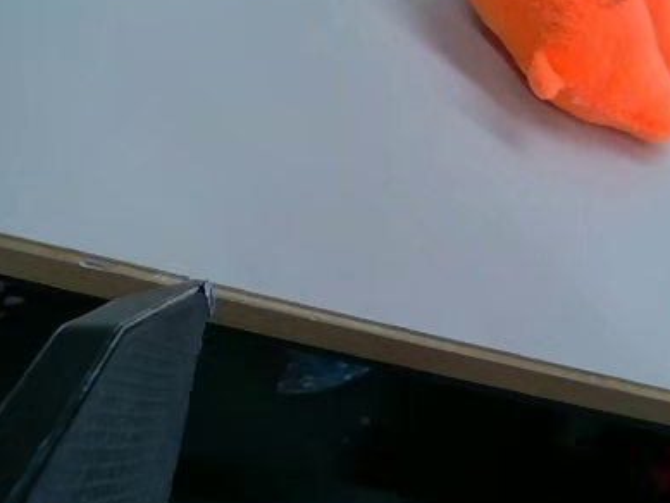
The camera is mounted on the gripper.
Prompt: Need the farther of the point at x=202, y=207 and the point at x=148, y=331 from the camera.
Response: the point at x=202, y=207

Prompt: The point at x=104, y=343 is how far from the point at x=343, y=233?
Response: 5.4 inches

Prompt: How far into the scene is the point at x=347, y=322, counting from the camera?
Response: 7.5 inches

